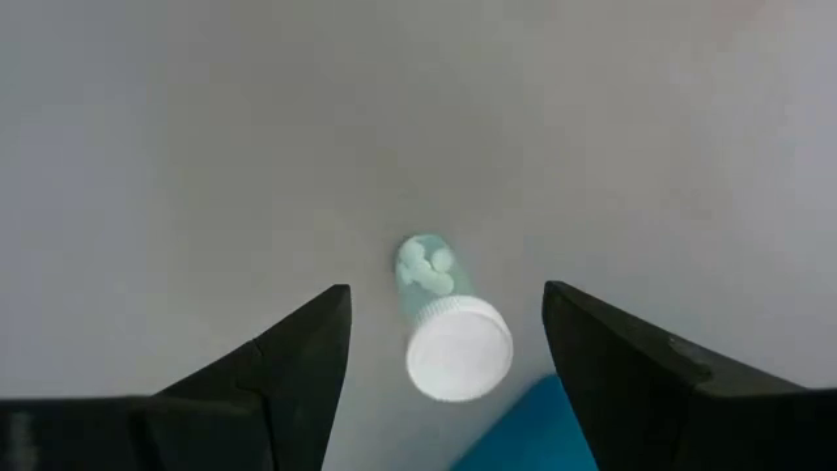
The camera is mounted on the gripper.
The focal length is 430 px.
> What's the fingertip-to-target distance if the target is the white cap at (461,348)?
~1.3 centimeters.
